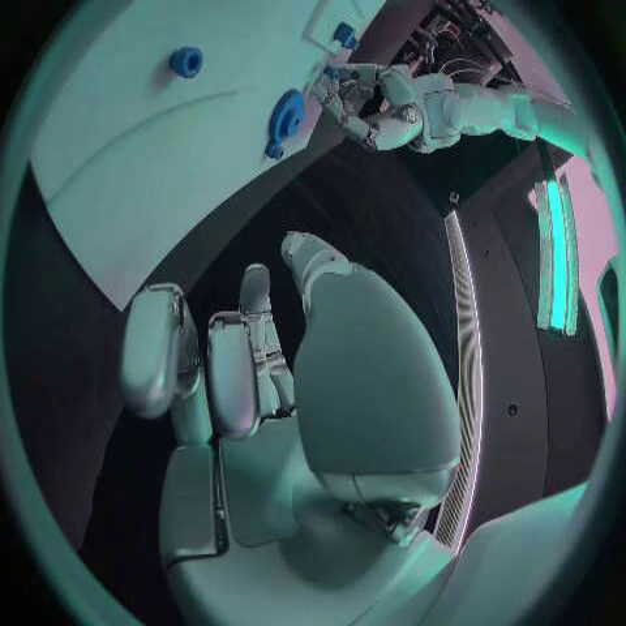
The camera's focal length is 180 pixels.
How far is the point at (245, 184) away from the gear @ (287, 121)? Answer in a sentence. Going straight from the point at (245, 184) to the gear @ (287, 121) covers 8.6 cm.
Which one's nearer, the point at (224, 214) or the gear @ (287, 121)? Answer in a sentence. Of the point at (224, 214) and the gear @ (287, 121), the shallower in depth is the gear @ (287, 121).
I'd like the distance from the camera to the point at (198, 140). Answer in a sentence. The distance between the lens and the point at (198, 140) is 9.5 cm.
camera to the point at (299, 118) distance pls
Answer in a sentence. In camera coordinates, the point at (299, 118) has a depth of 17.2 cm.
